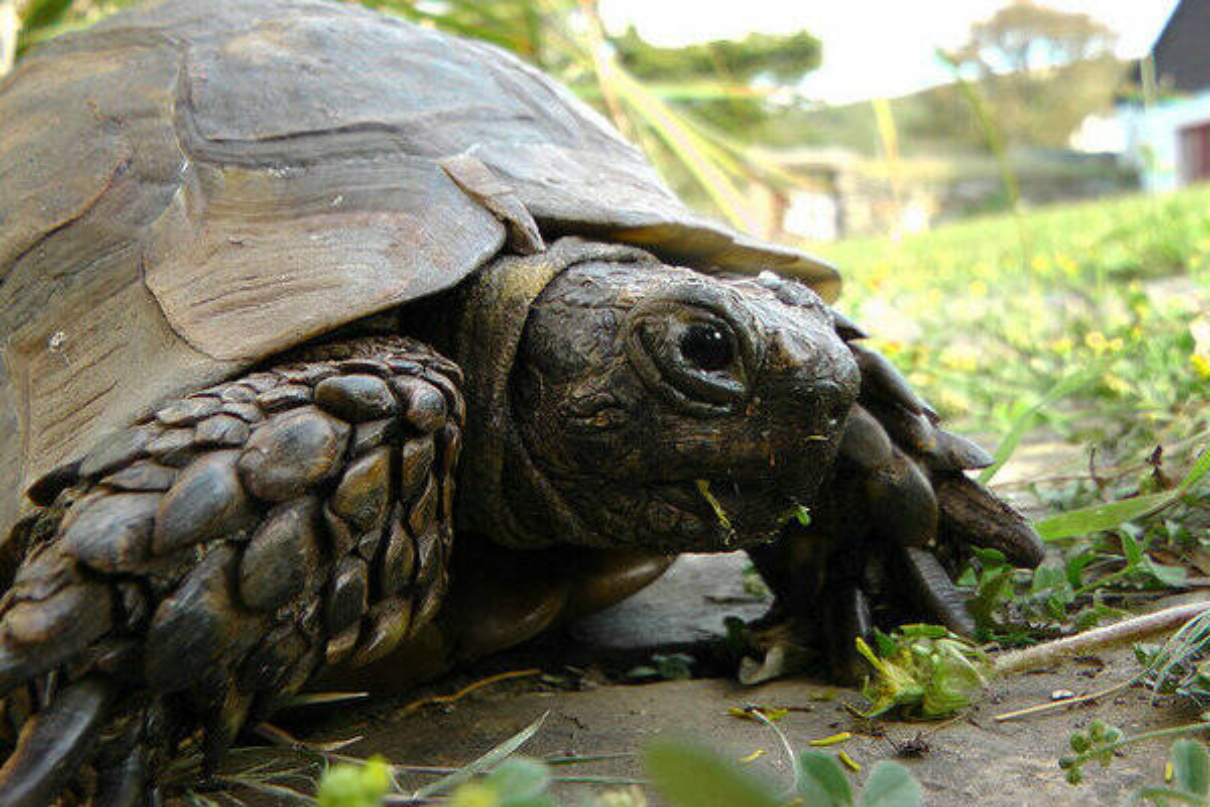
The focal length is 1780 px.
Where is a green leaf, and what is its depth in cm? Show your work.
Location: (1102, 515)
Edge pixels: (1039, 531), (1178, 497)
Span in the image = √((1178 - 1039)² + (531 - 497)²) = 143 px
True span ≈ 2.0 cm
Distance = focal length · true span / span in the image = 1780 · 2.0 / 143 = 24.9 cm
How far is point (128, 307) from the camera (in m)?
0.22
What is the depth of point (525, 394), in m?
0.23
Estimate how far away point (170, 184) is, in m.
0.24
